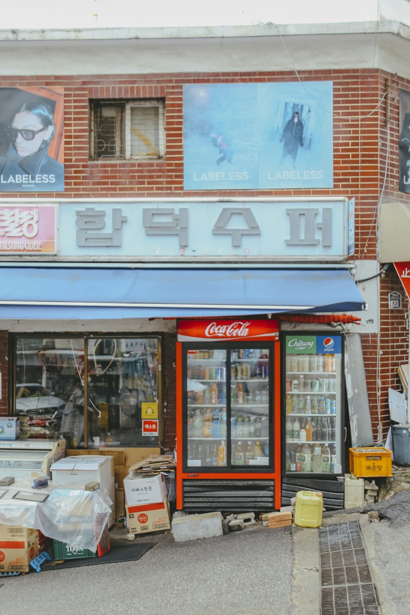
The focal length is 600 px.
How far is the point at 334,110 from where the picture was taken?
8845 millimetres

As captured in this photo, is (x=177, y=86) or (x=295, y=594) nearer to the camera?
(x=295, y=594)

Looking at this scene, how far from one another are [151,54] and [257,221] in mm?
2948

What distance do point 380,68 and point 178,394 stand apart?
18.3 feet

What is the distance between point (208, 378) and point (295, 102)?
13.9 feet

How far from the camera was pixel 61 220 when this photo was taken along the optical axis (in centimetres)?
883

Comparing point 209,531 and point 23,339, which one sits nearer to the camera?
point 209,531

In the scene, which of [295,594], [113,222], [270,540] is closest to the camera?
[295,594]

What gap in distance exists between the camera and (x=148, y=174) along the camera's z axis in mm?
9017

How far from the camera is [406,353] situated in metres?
9.10

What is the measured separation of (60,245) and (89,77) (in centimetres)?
260

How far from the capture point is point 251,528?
25.8ft

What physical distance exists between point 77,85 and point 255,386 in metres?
5.22

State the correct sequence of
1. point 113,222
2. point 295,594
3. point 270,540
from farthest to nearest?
point 113,222 → point 270,540 → point 295,594

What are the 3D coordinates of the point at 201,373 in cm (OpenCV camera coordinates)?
(-6, 93, 838)

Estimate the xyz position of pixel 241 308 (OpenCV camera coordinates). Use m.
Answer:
(0.45, 0.02, 7.35)

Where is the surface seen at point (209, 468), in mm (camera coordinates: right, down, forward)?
(67, 2221, 8152)

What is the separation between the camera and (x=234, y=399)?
27.6ft

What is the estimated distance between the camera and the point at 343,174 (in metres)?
8.83

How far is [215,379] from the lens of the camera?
8377 mm

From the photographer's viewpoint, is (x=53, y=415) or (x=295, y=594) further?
(x=53, y=415)

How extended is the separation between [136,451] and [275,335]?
2.90m

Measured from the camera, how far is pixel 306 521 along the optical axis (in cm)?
748
